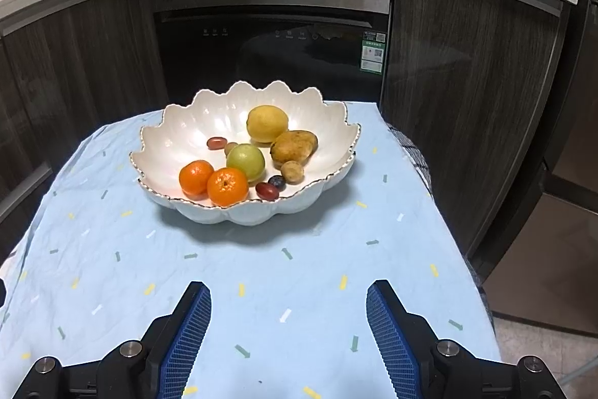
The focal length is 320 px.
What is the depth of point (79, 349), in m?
0.229
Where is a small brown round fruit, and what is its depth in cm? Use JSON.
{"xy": [293, 171], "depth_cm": 37.3}
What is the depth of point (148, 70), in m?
0.759
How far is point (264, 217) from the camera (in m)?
0.304
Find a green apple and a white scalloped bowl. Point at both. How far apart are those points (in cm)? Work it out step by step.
Green apple: at (245, 157), depth ≈ 36.6 cm
White scalloped bowl: at (174, 143), depth ≈ 42.3 cm
Gap across the image ≈ 11.6 cm
Depth gap = 42.3 - 36.6 = 5.7 cm
Straight-line distance = sqrt(gap across the image^2 + depth gap^2) = sqrt(11.6^2 + 5.7^2) = 12.9 cm
